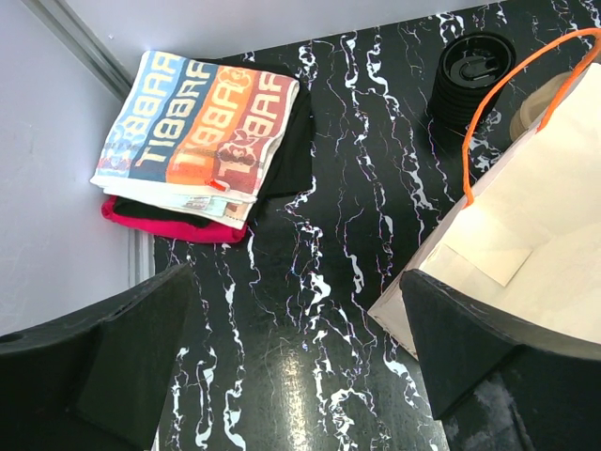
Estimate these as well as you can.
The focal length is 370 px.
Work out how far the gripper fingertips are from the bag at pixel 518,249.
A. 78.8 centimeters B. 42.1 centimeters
B. 42.1 centimeters
